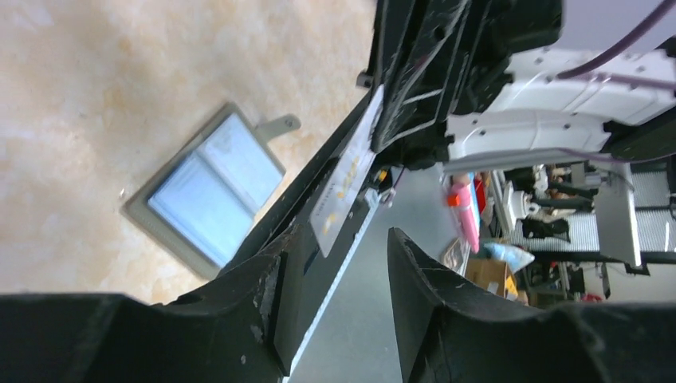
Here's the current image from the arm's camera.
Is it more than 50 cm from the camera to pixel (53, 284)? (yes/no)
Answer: No
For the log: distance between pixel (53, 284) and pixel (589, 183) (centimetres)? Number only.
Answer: 113.8
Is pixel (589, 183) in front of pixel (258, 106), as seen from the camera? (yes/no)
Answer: No
